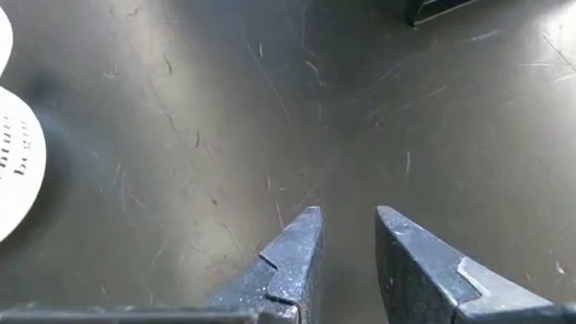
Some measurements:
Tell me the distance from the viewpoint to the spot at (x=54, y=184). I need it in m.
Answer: 0.223
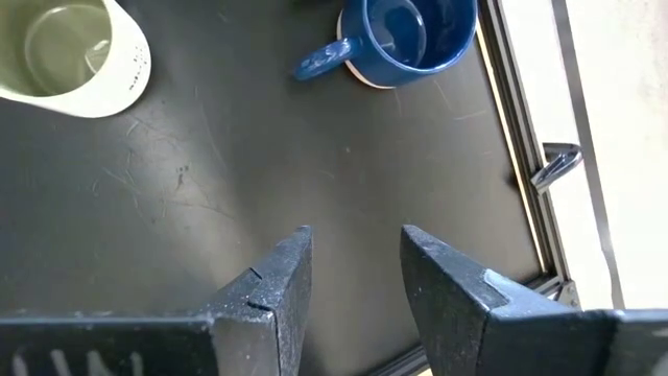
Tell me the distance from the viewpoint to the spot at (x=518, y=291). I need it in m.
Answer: 0.066
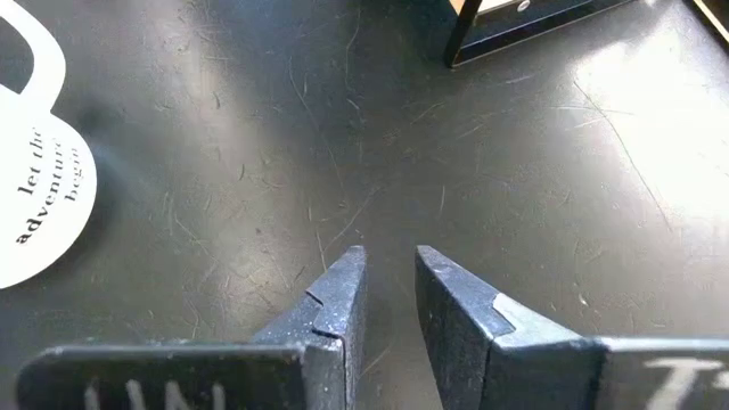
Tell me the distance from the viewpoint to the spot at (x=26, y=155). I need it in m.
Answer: 0.157
